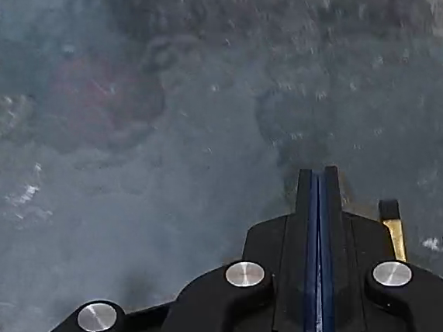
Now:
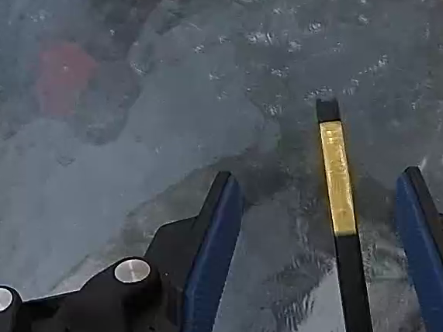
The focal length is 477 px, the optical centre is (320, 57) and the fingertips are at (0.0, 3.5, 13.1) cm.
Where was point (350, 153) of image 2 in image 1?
[402, 242]
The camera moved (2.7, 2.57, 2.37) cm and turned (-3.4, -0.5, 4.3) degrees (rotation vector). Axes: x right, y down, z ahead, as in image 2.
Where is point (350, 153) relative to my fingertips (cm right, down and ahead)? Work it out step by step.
In image 1: (402, 242)
Lens distortion: too large to triangulate
Depth ≈ 13.8 cm
Right of the camera = (x - centre x) * depth / focal length = (350 - 320) * 13.8 / 477 = 0.9 cm
Down from the camera = (y - centre y) * depth / focal length = (153 - 57) * 13.8 / 477 = 2.8 cm
From the fingertips = (right, down, depth) - fingertips = (0.9, 2.8, 13.8) - (0.0, 3.5, 13.1) = (0.9, -0.7, 0.7) cm
Between the fingers? maybe
